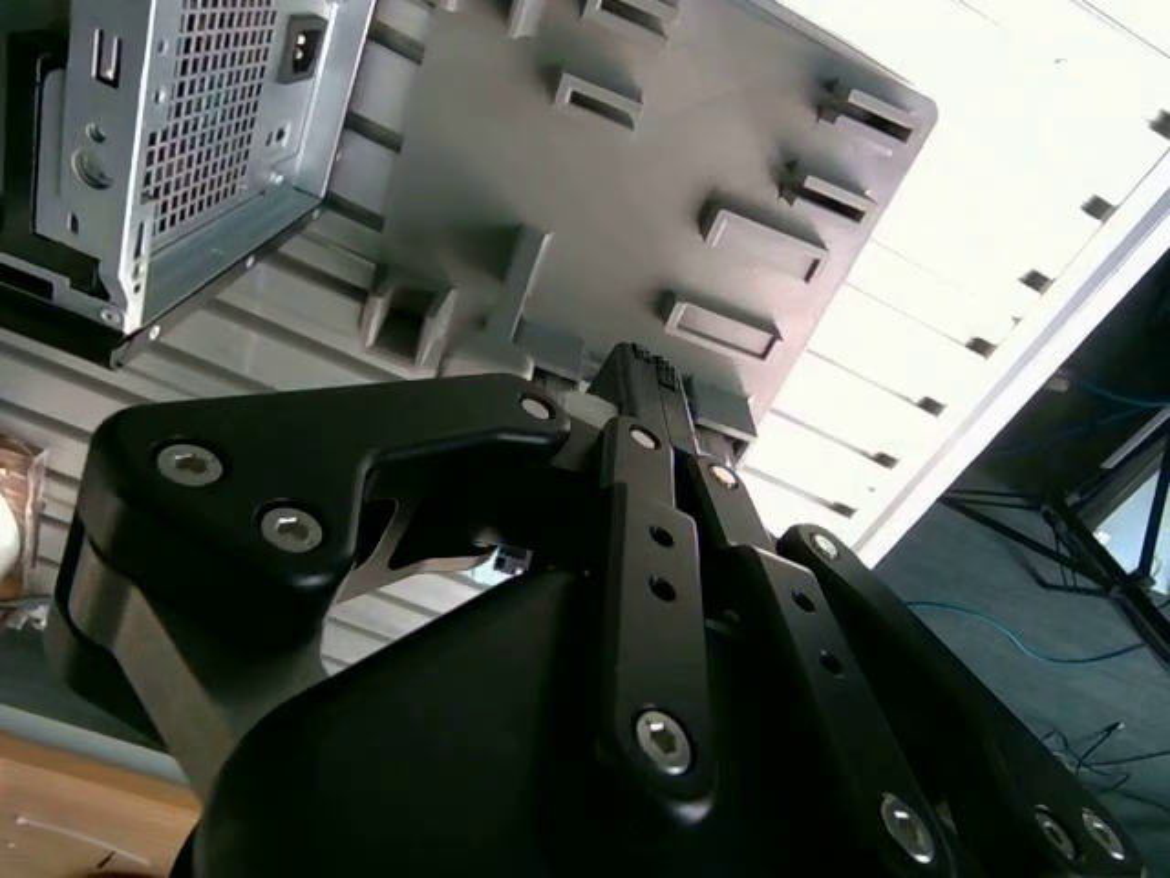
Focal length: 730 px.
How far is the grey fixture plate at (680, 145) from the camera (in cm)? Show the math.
Actual span: about 21.8 cm
Edges: (405, 123), (867, 236)
Span in pixels = sqrt((867 - 405)^2 + (236 - 123)^2) = 476 px
Distance from the camera = focal length * actual span / span in pixels = 730 * 21.8 / 476 = 33.4 cm
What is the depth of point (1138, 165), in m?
0.323
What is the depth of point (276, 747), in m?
0.057
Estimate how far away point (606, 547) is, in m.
0.091
